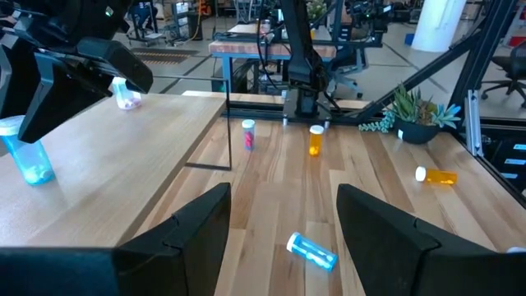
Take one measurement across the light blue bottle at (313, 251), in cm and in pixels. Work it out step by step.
Physical span ≈ 6.4 cm
Opposite edges: (289, 239), (335, 263)
Span in the image = sqrt((335 - 289)^2 + (263 - 239)^2) = 52 px
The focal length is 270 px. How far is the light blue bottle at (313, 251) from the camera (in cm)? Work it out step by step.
Depth = focal length * physical span / span in the image = 270 * 6.4 / 52 = 33.2 cm
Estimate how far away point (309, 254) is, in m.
0.346
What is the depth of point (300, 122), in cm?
69.6
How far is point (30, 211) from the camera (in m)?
0.222
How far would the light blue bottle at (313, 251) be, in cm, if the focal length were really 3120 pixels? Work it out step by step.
Depth = focal length * physical span / span in the image = 3120 * 6.4 / 52 = 384.0 cm
